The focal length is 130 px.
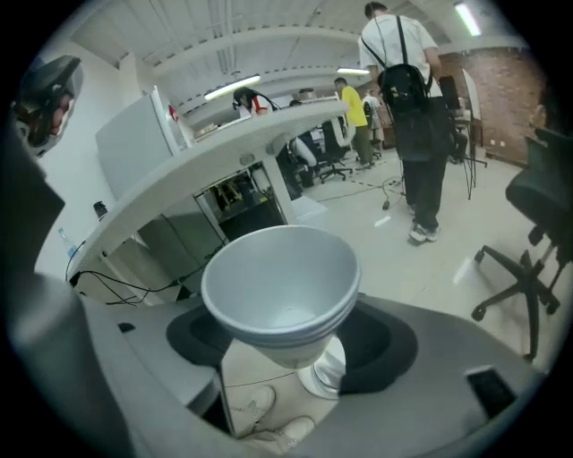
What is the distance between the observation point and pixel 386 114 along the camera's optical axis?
3014 millimetres

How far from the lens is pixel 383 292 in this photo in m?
0.561

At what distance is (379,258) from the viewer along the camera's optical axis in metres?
0.729

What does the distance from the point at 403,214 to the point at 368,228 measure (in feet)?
1.201

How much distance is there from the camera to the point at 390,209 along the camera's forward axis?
105.8cm

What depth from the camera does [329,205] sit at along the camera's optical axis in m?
1.530

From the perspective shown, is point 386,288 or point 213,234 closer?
point 386,288

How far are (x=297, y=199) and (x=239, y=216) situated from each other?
623mm

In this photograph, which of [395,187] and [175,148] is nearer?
[175,148]

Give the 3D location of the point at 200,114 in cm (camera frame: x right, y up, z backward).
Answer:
(-223.5, 289.9, -252.0)

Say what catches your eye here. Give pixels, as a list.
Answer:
- backpack (408, 89)
- paper cups (282, 285)

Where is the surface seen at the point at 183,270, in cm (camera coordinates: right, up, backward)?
(-80.2, -33.9, -85.9)

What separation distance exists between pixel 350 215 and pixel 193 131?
428.7 centimetres

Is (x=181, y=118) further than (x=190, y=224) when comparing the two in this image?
Yes

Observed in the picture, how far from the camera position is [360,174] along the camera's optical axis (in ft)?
6.900

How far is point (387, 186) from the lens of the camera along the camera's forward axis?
143.7cm

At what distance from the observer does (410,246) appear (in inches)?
27.21

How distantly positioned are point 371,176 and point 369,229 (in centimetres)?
138.6
